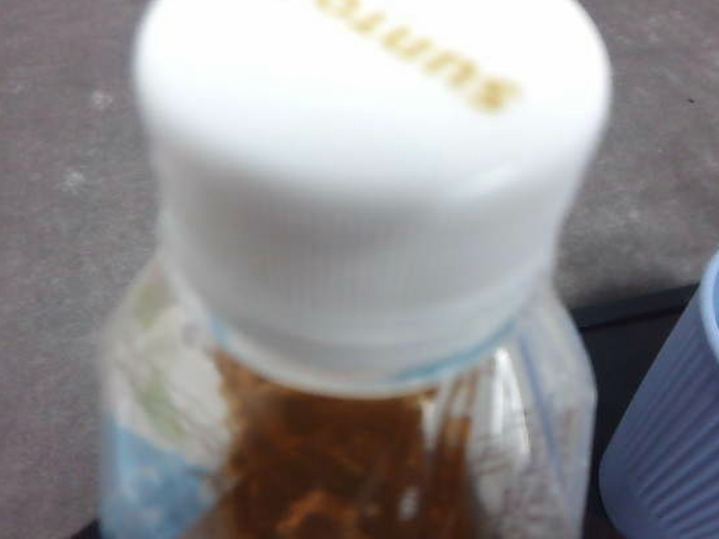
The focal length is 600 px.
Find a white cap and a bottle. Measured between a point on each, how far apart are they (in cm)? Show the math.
White cap: at (375, 121), depth ≈ 26.2 cm
Bottle: at (348, 389), depth ≈ 24.5 cm
Offset across the image ≈ 11.5 cm
Depth offset = 26.2 - 24.5 = 1.7 cm
Straight-line distance = √(offset across the image² + depth offset²) = √(11.5² + 1.7²) = 11.6 cm
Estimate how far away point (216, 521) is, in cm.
8.4
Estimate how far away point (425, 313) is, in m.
0.266
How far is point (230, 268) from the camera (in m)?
0.275
